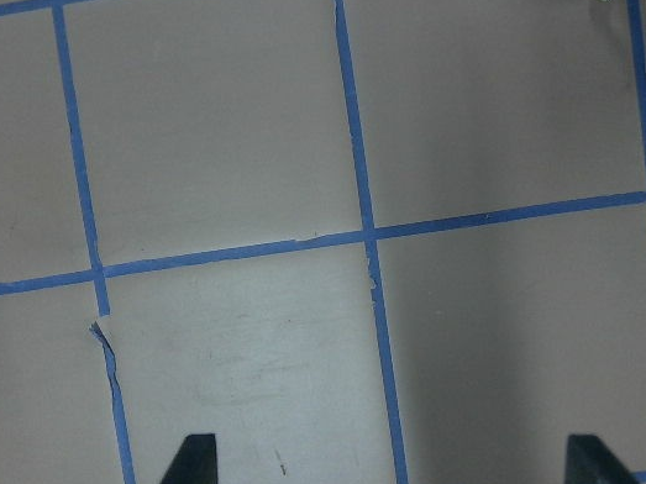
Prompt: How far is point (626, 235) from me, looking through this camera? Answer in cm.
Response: approximately 47.4 cm

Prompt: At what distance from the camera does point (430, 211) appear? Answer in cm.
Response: approximately 48.6 cm

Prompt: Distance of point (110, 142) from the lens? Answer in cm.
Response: approximately 50.5 cm

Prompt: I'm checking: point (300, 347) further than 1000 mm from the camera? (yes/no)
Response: no

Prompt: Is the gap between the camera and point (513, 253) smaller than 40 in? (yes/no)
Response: yes

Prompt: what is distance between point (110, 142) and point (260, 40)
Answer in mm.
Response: approximately 157 mm

